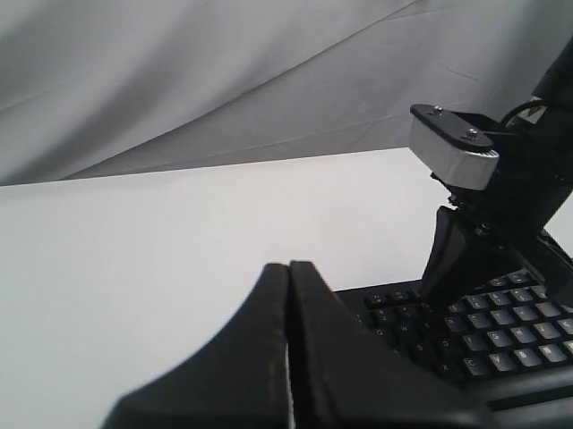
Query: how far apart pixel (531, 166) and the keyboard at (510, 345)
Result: ~0.15 m
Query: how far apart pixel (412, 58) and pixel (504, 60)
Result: ~0.21 m
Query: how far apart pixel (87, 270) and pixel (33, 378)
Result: ~0.12 m
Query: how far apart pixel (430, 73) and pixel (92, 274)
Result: ~0.87 m
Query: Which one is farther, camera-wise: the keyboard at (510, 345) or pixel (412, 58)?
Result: Pixel (412, 58)
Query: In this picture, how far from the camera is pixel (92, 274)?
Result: ~0.44 m
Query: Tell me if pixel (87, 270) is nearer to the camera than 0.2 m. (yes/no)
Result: No
